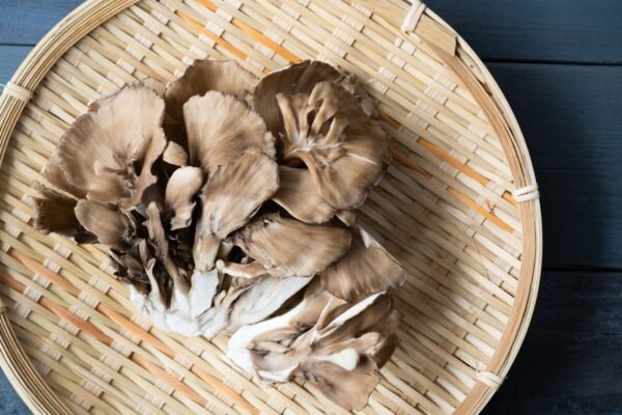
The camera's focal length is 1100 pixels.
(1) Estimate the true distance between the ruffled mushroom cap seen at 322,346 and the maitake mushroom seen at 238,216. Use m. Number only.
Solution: 0.066
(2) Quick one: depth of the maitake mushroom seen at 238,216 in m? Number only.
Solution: 0.427
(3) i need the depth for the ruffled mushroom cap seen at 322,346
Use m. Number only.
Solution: 0.450
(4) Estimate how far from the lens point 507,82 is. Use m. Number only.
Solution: 0.550
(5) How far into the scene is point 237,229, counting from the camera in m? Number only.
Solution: 0.435
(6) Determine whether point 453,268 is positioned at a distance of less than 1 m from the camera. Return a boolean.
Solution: True
